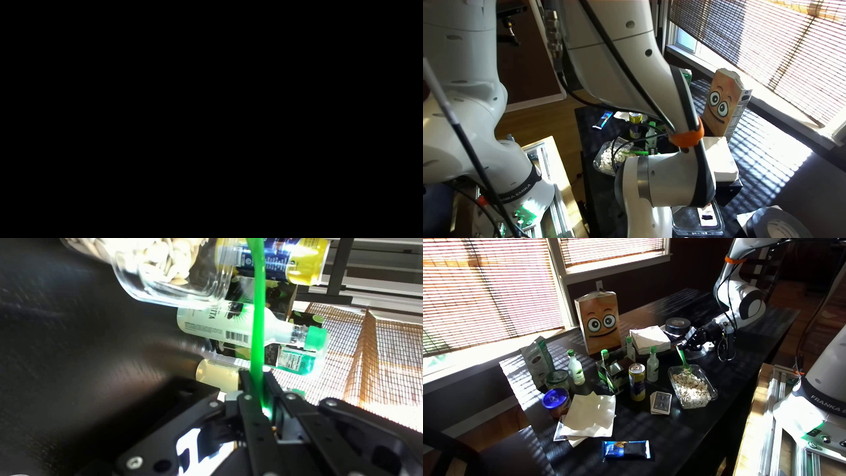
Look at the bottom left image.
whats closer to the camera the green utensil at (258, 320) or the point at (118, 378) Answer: The green utensil at (258, 320).
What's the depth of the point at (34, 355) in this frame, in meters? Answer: 0.146 meters.
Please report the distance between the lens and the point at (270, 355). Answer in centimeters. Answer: 37.9 centimeters.
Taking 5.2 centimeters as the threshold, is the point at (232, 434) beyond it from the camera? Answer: Yep.
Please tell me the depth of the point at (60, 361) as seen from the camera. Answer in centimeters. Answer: 16.3 centimeters.
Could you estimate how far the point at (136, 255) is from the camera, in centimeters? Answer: 14.6 centimeters.
